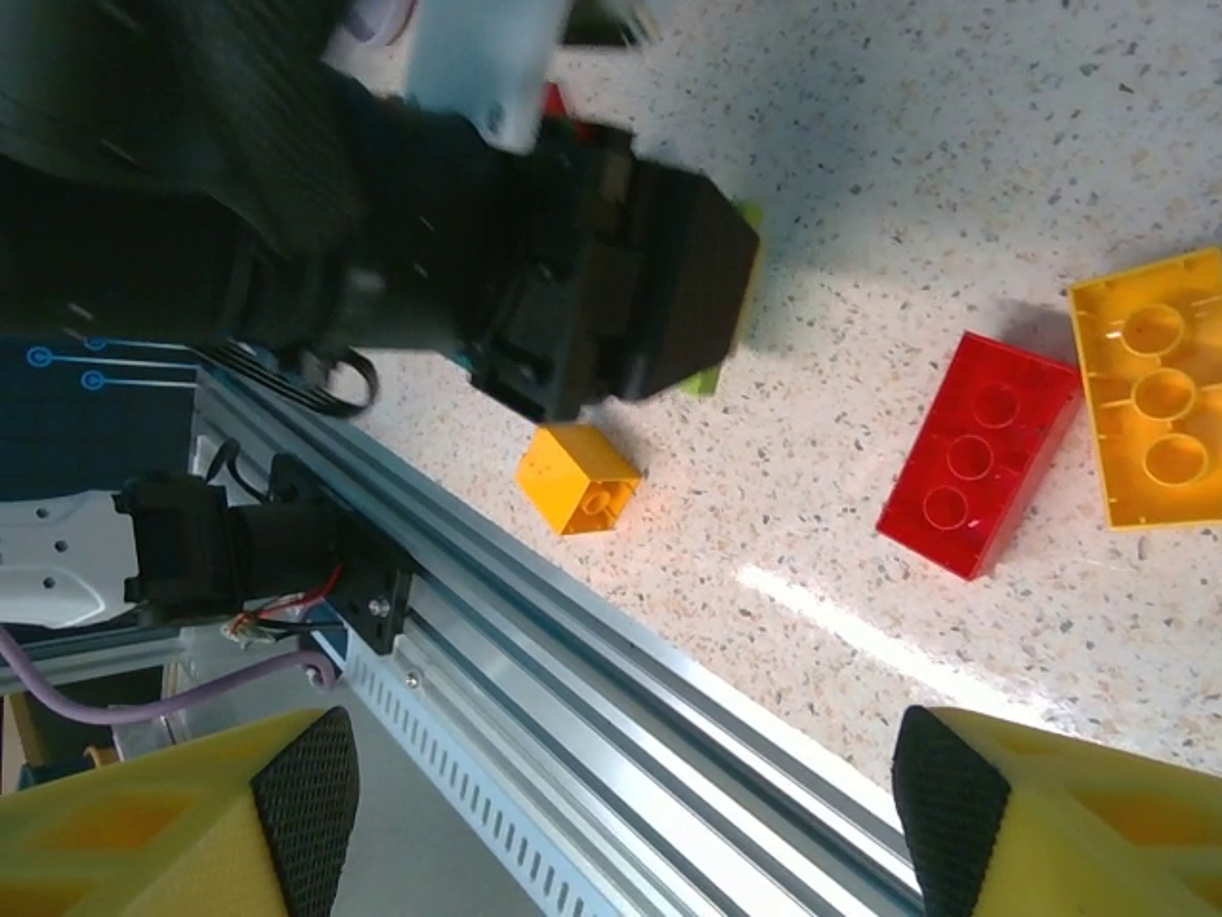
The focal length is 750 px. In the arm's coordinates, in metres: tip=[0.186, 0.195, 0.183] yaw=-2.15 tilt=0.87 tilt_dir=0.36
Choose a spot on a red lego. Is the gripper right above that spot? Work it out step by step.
Red lego: pixel (1003, 409)
Spot straight below the gripper: (1031, 582)
Error right in the picture ≈ 0.000 m
Error up in the picture ≈ 0.050 m
Picture right, in the arm's axes = (cos(yaw), sin(yaw)) = (cos(-2.15), sin(-2.15)) = (-0.547, -0.837)
Picture up, in the arm's axes = (-sin(yaw), cos(yaw)) = (0.837, -0.547)
Move = error right * picture right + error up * picture up = 0.000 * (-0.547, -0.837) + 0.050 * (0.837, -0.547) = (0.042, -0.027) m
Goal = tip + move = (0.186, 0.195) + (0.042, -0.027) = (0.228, 0.168) m
Length of the move = sqrt(0.042^2 + (-0.027)^2) = 0.050 m
Lined up (within 0.02 m)? 0.050 >= 0.02, so no
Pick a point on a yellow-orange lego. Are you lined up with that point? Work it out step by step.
Yellow-orange lego: pixel (1148, 323)
Spot straight below the gripper: (1031, 582)
Error right in the picture ≈ 0.033 m
Error up in the picture ≈ 0.069 m
Picture right, in the arm's axes = (cos(yaw), sin(yaw)) = (cos(-2.15), sin(-2.15)) = (-0.547, -0.837)
Picture up, in the arm's axes = (-sin(yaw), cos(yaw)) = (0.837, -0.547)
Move = error right * picture right + error up * picture up = 0.033 * (-0.547, -0.837) + 0.069 * (0.837, -0.547) = (0.040, -0.065) m
Goal = tip + move = (0.186, 0.195) + (0.040, -0.065) = (0.226, 0.130) m
Length of the move = sqrt(0.040^2 + (-0.065)^2) = 0.076 m
Lined up (within 0.02 m)? 0.076 >= 0.02, so no
